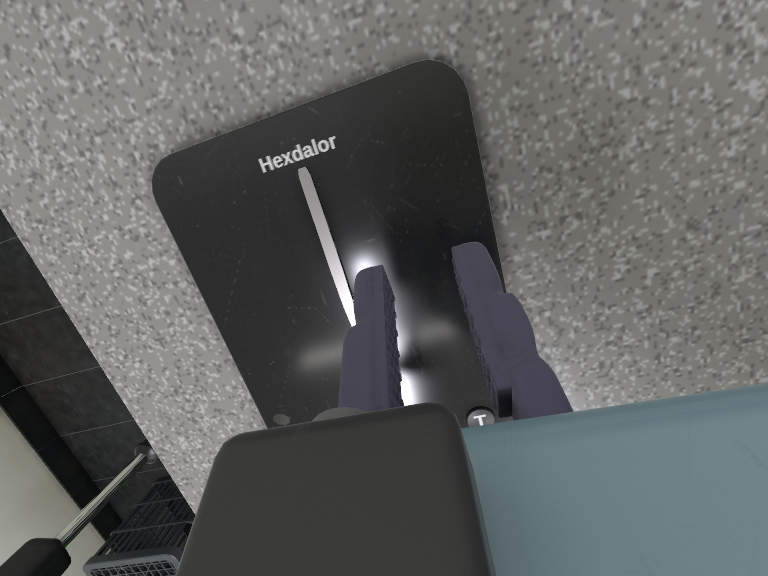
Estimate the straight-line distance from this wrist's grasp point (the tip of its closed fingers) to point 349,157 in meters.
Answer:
0.07

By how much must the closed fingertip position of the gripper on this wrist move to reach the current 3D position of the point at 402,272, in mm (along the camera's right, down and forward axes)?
(8, -5, 50)

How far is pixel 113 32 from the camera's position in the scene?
0.16 meters

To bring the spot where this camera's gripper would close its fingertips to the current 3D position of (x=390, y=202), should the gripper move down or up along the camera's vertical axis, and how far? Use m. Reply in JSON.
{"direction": "up", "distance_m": 0.040}

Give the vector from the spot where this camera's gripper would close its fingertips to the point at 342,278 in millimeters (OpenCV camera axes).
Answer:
(-25, -2, 50)

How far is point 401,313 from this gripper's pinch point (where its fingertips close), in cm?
6.1

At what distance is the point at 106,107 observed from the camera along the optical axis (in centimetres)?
17.1

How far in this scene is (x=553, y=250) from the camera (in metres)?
0.18

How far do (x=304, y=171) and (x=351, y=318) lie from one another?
3.17 inches

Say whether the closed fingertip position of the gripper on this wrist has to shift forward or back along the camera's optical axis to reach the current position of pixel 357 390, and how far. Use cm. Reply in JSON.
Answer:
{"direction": "back", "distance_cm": 4.0}

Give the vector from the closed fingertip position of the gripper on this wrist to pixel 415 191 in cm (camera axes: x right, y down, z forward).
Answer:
(1.3, -4.5, 3.6)

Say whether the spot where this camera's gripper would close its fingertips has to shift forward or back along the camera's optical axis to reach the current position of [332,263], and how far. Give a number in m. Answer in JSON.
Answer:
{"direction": "forward", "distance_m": 0.048}

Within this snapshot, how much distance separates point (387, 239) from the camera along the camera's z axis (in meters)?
0.16

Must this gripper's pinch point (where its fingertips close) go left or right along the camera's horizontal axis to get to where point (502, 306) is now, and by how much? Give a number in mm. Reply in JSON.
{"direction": "right", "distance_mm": 30}

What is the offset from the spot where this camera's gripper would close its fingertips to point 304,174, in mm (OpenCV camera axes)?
(-42, -53, 36)

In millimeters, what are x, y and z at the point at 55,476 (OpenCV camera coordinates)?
(-1553, 891, 1471)

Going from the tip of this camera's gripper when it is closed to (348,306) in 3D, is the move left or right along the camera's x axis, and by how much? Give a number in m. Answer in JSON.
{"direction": "left", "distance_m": 0.022}

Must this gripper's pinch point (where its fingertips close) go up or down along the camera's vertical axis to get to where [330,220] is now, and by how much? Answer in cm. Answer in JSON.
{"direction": "up", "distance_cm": 3.2}
